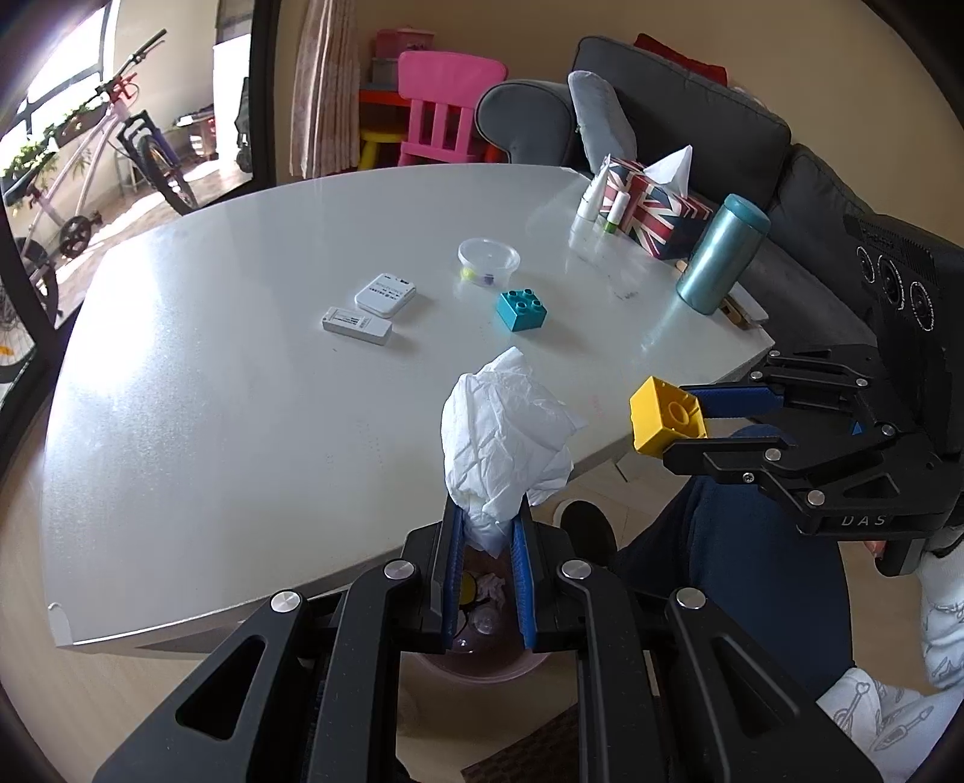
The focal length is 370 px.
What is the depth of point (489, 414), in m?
0.108
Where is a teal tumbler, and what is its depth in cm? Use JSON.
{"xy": [719, 256], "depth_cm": 35.1}
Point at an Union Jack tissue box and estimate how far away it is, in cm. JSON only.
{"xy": [653, 208], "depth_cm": 43.8}
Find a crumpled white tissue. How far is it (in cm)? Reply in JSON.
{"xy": [503, 433], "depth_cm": 10.6}
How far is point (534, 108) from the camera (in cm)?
60.1
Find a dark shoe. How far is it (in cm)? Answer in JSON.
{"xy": [587, 527], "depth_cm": 65.7}
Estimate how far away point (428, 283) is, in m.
0.332
